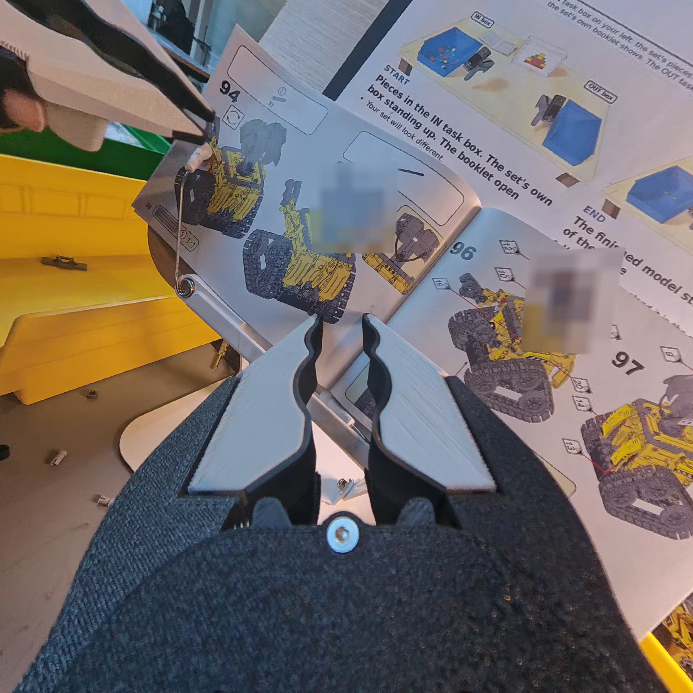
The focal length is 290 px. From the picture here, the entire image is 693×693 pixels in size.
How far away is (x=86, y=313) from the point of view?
19.8cm

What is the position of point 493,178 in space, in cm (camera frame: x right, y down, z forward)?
(7.7, -8.9, 15.3)

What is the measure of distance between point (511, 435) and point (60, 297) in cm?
41.9

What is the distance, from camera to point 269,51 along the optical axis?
0.181m

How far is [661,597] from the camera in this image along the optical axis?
0.129m

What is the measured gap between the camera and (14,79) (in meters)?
0.118

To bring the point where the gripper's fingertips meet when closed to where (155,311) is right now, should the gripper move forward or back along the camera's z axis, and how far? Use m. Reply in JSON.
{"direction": "forward", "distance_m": 0.096}

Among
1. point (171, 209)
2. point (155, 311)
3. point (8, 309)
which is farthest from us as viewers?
point (8, 309)

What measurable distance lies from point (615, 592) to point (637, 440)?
0.069m

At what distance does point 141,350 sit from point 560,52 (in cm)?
36.6

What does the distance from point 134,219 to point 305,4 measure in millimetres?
335

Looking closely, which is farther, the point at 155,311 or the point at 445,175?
the point at 155,311

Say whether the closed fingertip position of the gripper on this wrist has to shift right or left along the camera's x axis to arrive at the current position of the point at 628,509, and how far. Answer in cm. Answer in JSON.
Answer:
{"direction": "right", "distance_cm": 12.7}

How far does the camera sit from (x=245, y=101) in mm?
173

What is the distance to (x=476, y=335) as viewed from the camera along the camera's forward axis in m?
0.143

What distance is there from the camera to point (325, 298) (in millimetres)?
155

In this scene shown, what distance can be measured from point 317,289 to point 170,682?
14.1 centimetres

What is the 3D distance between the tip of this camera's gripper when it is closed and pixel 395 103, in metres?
0.126

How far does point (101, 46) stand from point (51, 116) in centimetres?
4.3

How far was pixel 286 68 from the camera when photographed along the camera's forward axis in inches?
7.04

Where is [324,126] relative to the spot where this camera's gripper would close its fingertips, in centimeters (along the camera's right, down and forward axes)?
(-1.2, -10.9, 1.1)

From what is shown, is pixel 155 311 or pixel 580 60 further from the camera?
pixel 155 311

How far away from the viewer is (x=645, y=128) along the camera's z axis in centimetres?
14.1

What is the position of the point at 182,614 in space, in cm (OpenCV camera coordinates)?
(-2.4, 3.9, 4.3)

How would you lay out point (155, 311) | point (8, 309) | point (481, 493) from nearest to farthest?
1. point (481, 493)
2. point (155, 311)
3. point (8, 309)

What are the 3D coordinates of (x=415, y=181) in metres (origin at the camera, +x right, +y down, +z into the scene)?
(0.036, -0.085, 0.150)
